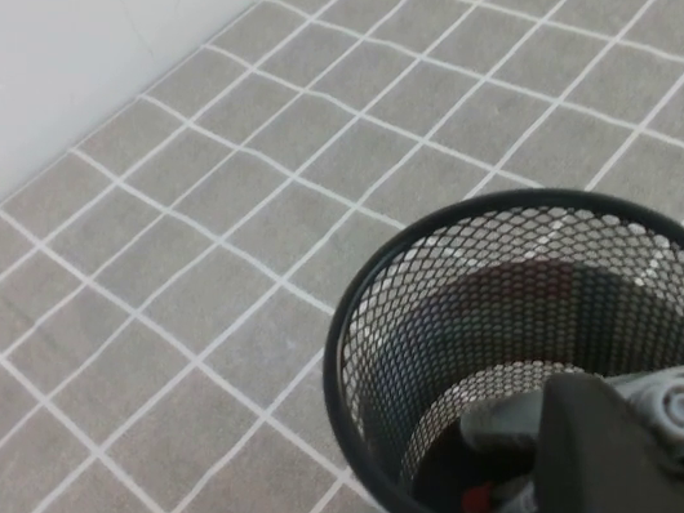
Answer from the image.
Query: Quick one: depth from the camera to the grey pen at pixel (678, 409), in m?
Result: 0.103 metres
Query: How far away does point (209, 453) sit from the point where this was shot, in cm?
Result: 27.9 centimetres
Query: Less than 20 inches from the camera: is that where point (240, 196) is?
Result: Yes
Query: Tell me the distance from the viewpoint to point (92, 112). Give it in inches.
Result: 16.3 inches
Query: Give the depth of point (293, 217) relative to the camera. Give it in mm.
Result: 344 millimetres
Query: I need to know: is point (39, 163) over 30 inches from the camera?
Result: No
